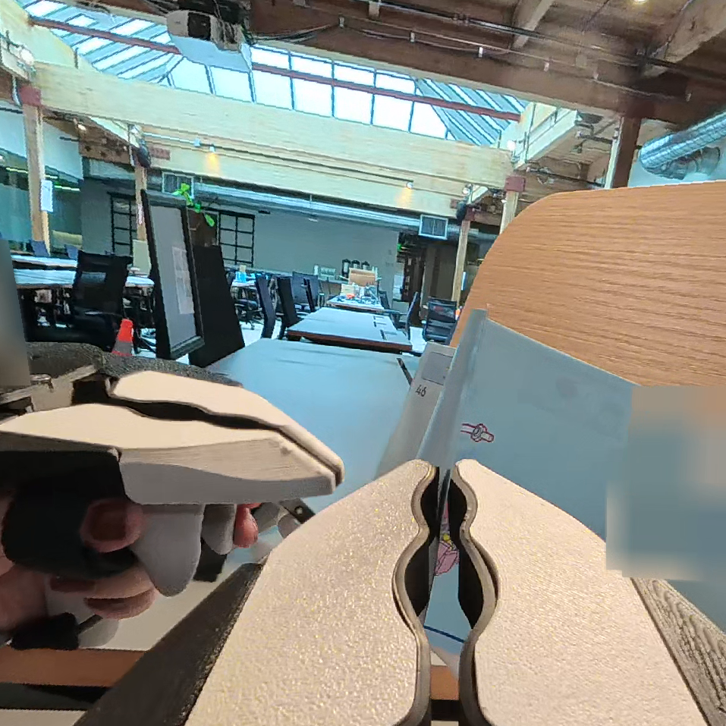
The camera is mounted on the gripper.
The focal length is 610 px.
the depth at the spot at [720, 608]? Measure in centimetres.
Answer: About 15.5 centimetres.
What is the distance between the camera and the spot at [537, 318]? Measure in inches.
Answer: About 12.4 inches.
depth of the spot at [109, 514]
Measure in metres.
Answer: About 0.182 metres.
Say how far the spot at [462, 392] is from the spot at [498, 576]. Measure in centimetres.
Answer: About 13.9 centimetres.
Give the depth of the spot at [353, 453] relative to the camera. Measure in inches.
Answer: About 42.5 inches.
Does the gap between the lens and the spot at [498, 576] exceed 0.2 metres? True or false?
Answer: False.
